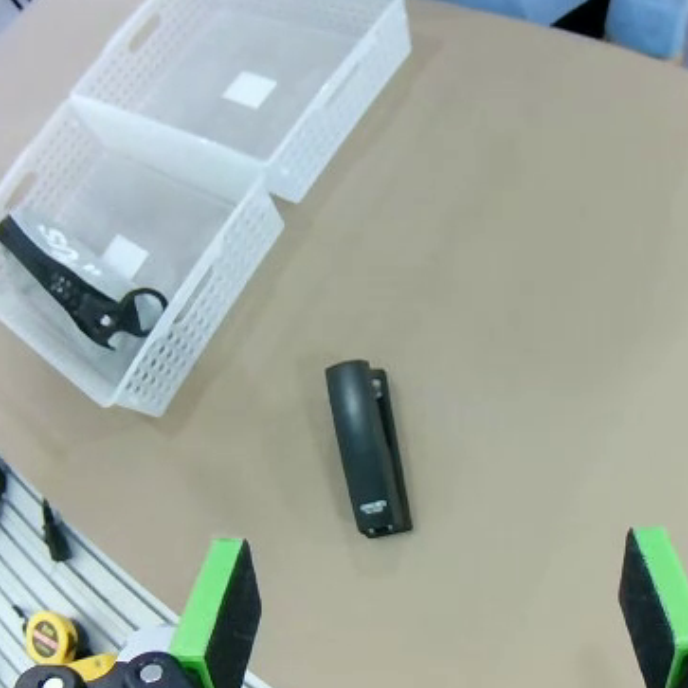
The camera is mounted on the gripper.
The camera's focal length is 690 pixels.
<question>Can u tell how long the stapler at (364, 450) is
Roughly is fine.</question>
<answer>116 mm</answer>
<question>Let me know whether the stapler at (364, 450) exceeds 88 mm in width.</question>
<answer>No</answer>
